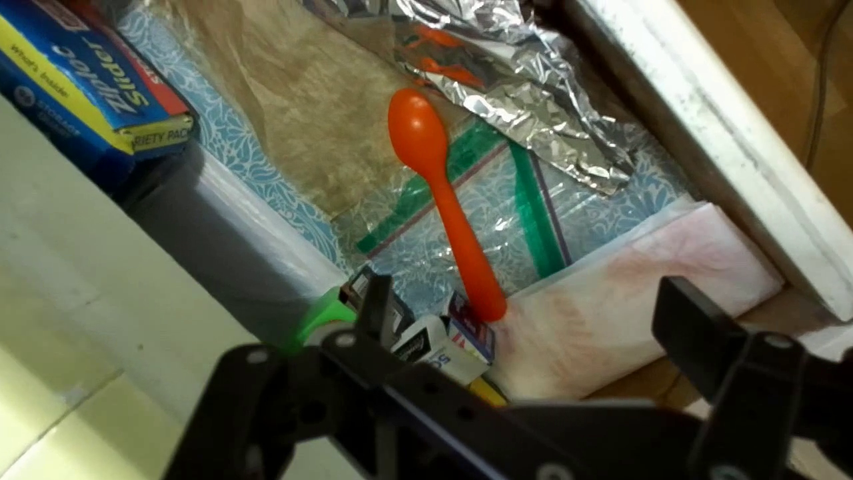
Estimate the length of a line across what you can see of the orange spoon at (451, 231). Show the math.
Physical size ~ 15.4 cm
Opposite edges: (401, 89), (483, 320)
Size in pixels = sqrt((483 - 401)**2 + (320 - 89)**2) = 245 px
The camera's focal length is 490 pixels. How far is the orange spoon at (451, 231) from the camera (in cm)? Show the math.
Depth = focal length * physical size / size in pixels = 490 * 15.4 / 245 = 30.8 cm
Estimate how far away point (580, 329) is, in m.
0.292
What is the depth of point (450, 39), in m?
0.250
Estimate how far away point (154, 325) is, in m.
0.198
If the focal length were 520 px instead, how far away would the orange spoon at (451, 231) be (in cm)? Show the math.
Depth = focal length * physical size / size in pixels = 520 * 15.4 / 245 = 32.7 cm
